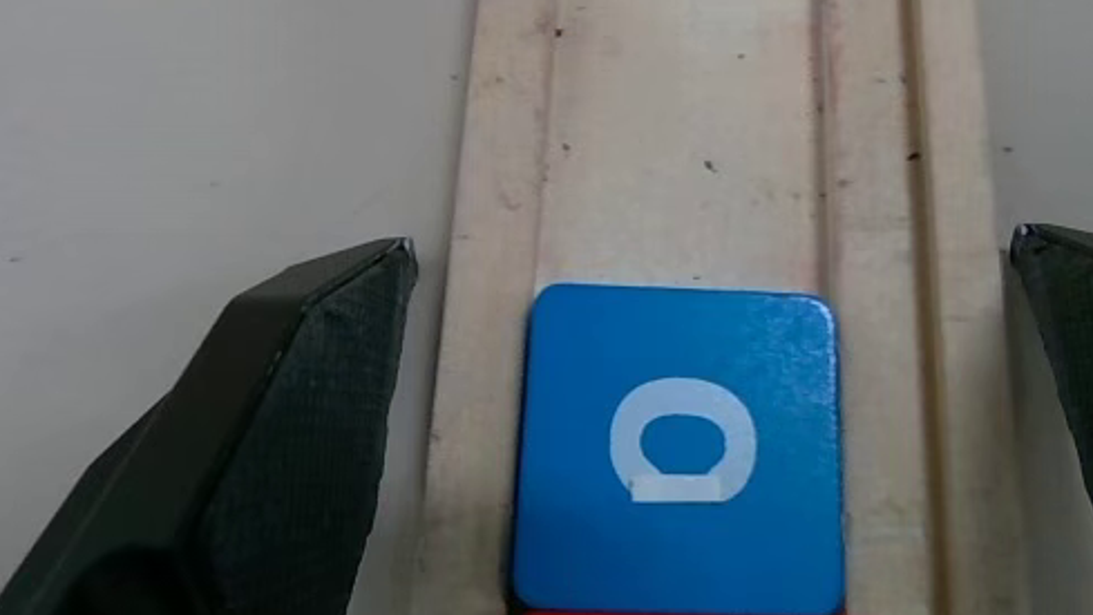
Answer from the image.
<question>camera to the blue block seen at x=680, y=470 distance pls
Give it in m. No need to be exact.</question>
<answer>0.09 meters from the camera.</answer>
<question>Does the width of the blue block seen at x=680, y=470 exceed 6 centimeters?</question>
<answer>no</answer>
